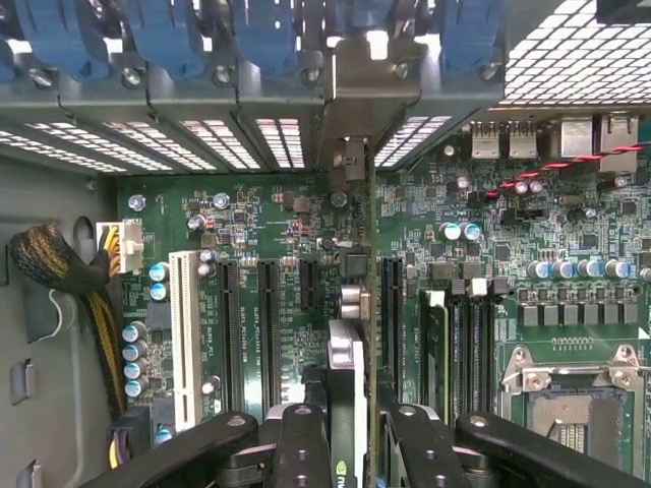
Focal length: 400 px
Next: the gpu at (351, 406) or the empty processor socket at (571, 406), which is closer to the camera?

the gpu

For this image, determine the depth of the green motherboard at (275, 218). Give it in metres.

0.202 metres

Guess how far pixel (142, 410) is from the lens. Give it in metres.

0.199 metres

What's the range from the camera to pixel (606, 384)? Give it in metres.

0.208 metres

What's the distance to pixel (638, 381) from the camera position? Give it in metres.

0.208 metres

